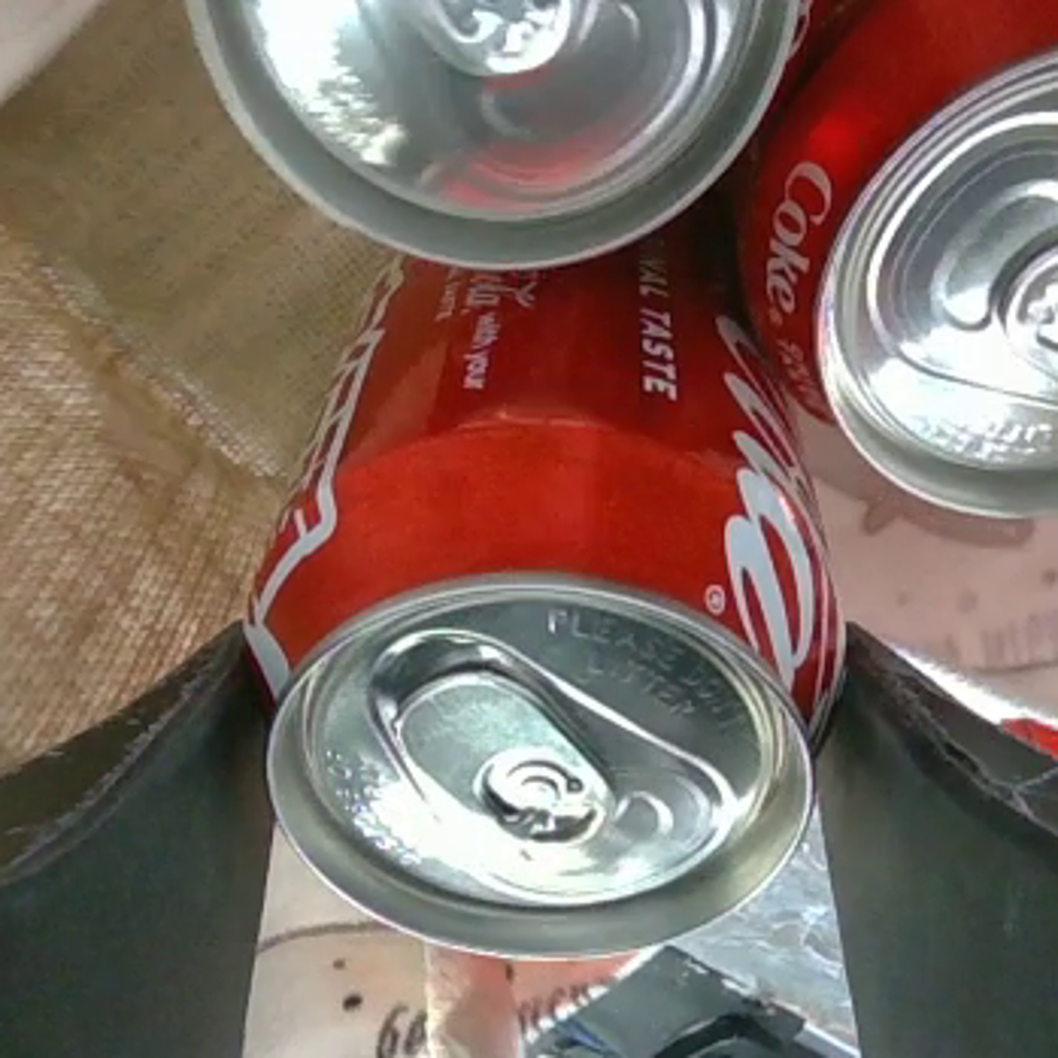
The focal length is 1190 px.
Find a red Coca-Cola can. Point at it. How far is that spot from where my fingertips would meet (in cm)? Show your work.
Where the fingertips would meet: pixel (551, 662), depth ≈ 14.9 cm
Red Coca-Cola can: pixel (544, 629), depth ≈ 10.9 cm
Forward = object depth − fingertip depth = 10.9 − 14.9 = -4.0 cm
Right of the fingertips ≈ 0.0 cm
Down from the fingertips ≈ -0.8 cm
Straight-line distance = √(forward² + right² + down²) = √((-4.0)² + 0.0² + (-0.8)²) = 4.1 cm
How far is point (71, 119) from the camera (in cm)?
22.3
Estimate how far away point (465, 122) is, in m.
0.110
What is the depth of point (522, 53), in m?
0.105
